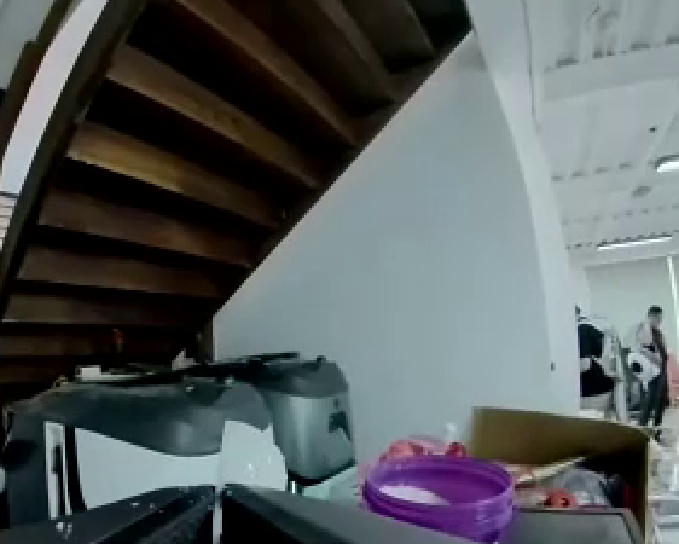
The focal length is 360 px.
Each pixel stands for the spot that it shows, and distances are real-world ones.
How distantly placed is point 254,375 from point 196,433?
26.28 inches

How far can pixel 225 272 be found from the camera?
79.22 inches

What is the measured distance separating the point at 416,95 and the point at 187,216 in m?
1.244

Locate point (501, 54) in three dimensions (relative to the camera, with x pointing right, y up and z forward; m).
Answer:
(0.805, 1.003, 1.647)

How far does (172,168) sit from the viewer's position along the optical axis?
1.273 metres

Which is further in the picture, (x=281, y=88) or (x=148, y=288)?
(x=148, y=288)

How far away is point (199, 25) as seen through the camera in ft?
3.026

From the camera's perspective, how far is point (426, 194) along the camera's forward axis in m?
1.724

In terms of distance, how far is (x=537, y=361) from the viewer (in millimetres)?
1496

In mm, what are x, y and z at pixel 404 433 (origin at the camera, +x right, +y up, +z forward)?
(325, -724, 1627)

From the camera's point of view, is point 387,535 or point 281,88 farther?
point 281,88

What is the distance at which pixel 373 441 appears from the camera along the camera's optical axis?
1.669 m

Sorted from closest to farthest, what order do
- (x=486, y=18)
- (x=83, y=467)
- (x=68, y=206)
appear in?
1. (x=83, y=467)
2. (x=68, y=206)
3. (x=486, y=18)

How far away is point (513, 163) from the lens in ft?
5.310

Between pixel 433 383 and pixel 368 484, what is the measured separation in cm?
129.7

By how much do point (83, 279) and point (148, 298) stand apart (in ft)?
1.681

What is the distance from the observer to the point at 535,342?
1511 mm

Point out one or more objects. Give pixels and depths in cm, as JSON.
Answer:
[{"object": "dark wooden staircase", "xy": [247, 102], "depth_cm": 134.0}]
